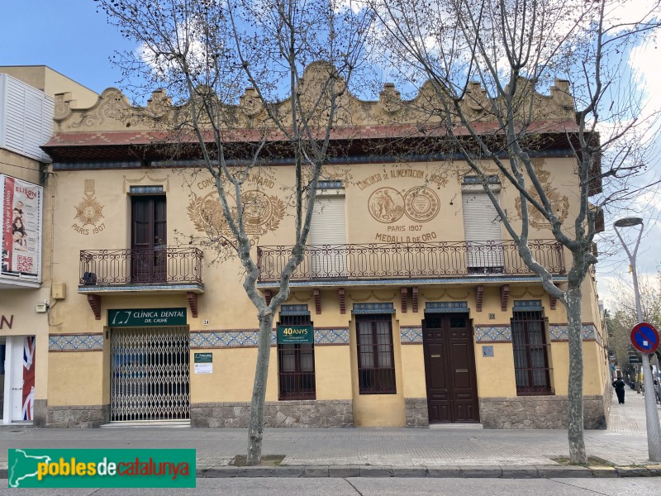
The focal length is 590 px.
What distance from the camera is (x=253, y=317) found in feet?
50.8

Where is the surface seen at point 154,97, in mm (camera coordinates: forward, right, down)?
(16281, -4850, -4166)

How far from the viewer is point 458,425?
1502cm

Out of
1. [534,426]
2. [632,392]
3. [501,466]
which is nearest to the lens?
[501,466]

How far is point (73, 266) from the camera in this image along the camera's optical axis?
51.3 ft

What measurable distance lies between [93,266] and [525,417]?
38.6ft

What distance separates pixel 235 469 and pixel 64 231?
911 centimetres

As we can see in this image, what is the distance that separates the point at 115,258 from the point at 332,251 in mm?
5727

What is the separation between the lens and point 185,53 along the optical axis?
1111 centimetres

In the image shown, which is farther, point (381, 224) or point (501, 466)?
point (381, 224)

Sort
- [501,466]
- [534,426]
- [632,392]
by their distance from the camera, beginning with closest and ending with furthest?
[501,466] < [534,426] < [632,392]

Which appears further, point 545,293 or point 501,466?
point 545,293

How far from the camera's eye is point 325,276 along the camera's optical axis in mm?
15281

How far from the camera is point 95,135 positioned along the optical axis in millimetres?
16141

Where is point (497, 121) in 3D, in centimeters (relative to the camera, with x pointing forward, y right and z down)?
(1603, 455, -343)

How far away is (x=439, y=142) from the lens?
46.1 feet

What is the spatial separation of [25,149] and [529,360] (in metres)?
14.3

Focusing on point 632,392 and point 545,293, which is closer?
point 545,293

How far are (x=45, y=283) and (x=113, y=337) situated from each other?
2.24m

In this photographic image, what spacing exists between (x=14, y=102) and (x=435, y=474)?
13693 mm

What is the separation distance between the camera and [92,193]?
16.0m

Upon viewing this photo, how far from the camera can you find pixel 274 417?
1498cm

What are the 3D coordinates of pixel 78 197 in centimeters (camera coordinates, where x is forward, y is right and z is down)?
(1593, -682, -137)
